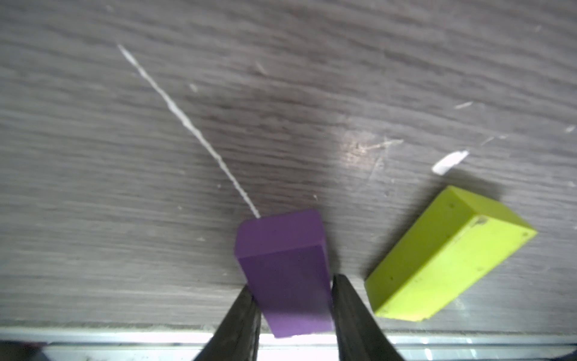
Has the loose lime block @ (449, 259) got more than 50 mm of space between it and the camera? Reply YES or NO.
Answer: YES
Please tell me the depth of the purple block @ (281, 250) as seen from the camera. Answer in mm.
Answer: About 64 mm
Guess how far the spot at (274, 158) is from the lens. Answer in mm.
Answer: About 62 mm
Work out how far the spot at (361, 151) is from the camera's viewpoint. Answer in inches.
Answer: About 2.5 in
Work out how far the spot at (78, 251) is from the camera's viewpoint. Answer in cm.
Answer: About 7.6 cm
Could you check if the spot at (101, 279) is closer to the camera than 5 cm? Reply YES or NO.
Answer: NO
